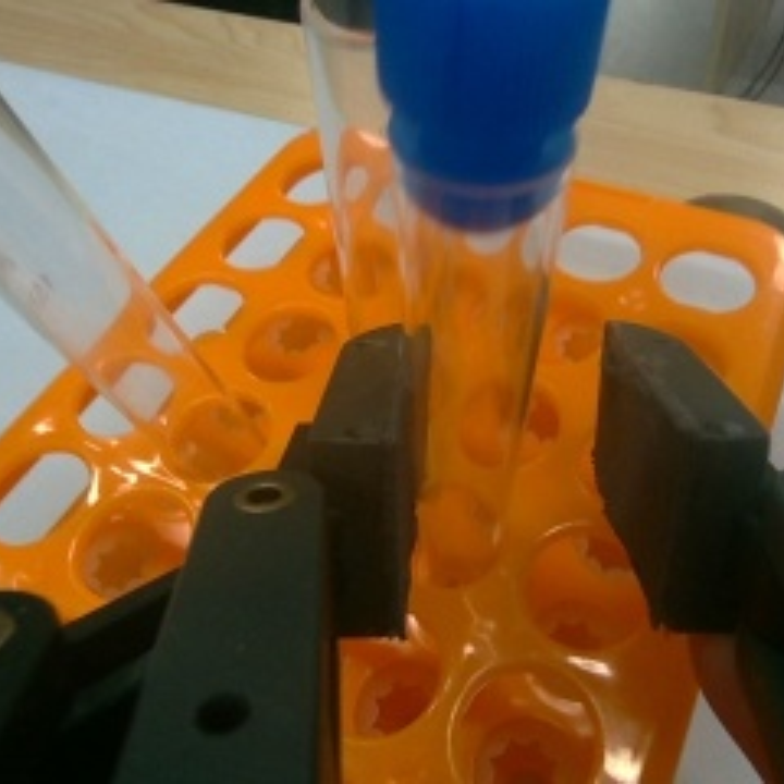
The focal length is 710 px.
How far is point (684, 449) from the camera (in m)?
0.074
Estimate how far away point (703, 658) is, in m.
0.088
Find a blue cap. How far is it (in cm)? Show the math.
Pixel: (485, 60)
Opposite edges: (393, 111), (579, 111)
Span in pixels = 579 − 393 = 186 px
Actual span ≈ 1.1 cm
Distance = focal length × actual span ÷ span in pixels = 710 × 1.1 ÷ 186 = 4.2 cm
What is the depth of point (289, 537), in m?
0.063
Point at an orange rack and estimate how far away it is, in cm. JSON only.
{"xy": [530, 690], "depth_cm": 9.5}
